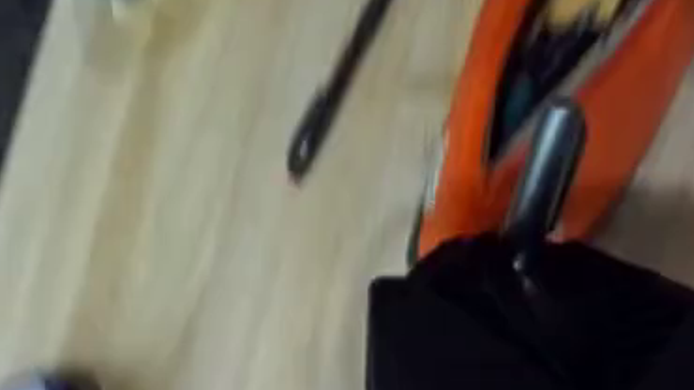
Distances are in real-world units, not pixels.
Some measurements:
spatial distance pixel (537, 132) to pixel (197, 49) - 31.4 cm
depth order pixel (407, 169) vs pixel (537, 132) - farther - Pixel (407, 169)
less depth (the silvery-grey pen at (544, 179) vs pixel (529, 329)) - Pixel (529, 329)
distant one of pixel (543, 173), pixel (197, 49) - Pixel (197, 49)
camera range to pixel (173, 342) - 42.5 cm
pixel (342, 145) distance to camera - 40.5 cm
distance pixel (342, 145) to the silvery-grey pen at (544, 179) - 23.3 cm
